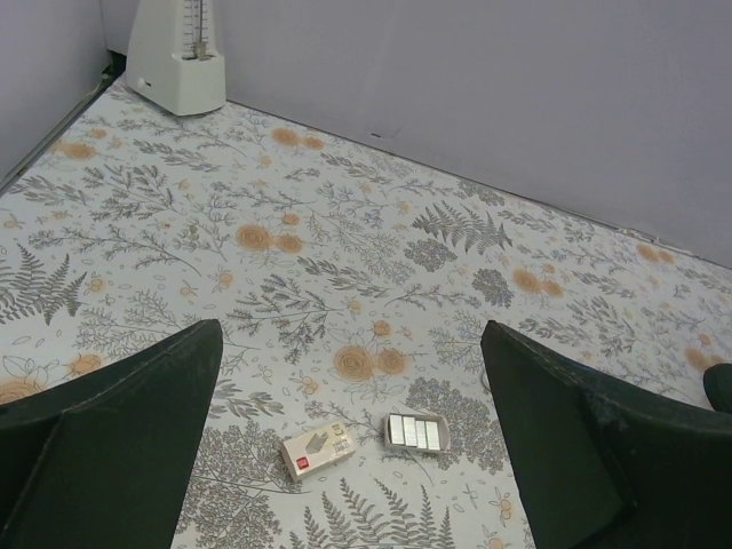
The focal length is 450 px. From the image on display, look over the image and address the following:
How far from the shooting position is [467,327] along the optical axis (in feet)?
1.69

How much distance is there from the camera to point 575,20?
553 millimetres

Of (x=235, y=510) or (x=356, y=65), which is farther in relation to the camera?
(x=356, y=65)

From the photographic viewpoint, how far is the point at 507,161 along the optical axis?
712 millimetres

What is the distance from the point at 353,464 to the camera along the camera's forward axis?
0.38 meters

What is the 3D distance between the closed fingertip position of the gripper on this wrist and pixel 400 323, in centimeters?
34.8

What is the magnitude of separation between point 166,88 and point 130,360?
558 mm

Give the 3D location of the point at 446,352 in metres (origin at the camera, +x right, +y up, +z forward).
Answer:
(0.097, -0.080, 0.486)

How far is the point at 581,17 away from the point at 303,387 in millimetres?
555

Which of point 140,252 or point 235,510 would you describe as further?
point 140,252

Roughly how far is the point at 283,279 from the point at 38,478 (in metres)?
0.42

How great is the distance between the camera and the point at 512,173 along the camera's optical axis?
72.8 cm

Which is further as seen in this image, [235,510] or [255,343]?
[255,343]

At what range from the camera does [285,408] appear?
0.40 m

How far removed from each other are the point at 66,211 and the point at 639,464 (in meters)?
0.52

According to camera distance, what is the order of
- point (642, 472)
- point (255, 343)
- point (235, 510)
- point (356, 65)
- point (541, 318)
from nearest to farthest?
point (642, 472), point (235, 510), point (255, 343), point (541, 318), point (356, 65)

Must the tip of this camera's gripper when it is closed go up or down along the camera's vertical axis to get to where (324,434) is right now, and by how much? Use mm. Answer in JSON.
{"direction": "down", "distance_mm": 111}

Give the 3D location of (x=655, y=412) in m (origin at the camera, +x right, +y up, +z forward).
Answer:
(0.051, -0.023, 0.075)

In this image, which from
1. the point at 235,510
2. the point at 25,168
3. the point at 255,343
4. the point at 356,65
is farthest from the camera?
the point at 356,65

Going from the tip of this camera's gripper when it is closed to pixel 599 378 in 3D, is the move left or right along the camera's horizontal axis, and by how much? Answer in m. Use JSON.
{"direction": "right", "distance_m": 0.054}

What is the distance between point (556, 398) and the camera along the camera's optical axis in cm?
9.6

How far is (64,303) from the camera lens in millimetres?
393

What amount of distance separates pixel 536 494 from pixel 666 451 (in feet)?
0.17

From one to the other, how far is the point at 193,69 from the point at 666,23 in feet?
1.93

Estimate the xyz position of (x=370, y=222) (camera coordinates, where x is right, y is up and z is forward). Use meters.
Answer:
(0.017, 0.072, 0.577)

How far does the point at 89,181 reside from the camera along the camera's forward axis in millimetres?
484

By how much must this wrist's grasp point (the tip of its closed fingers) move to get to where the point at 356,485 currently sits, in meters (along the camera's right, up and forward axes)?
(0.001, -0.155, 0.223)
